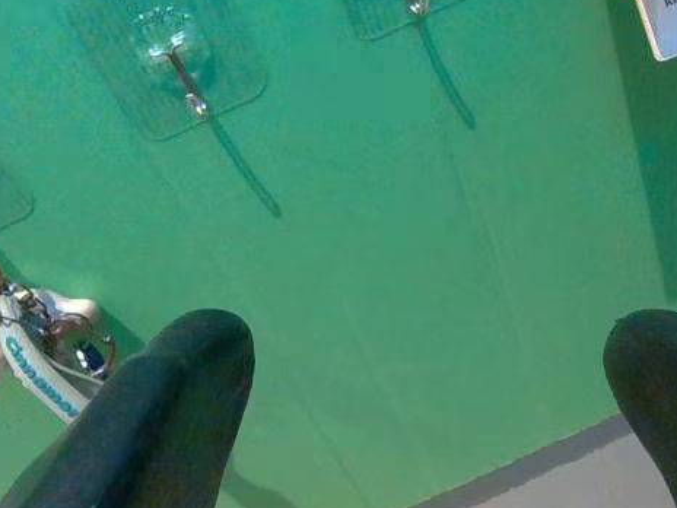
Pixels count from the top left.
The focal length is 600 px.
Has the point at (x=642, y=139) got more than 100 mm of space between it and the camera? Yep
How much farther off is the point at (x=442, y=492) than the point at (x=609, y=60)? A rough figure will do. Approx. 146 mm
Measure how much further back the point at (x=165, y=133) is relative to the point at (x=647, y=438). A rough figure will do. Approx. 130 mm
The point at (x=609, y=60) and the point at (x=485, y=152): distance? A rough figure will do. Approx. 60 mm
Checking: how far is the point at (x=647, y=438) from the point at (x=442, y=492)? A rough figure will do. Approx. 319 mm
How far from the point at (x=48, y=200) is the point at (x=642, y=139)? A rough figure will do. Approx. 241 mm
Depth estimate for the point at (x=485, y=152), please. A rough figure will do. Approx. 243 mm
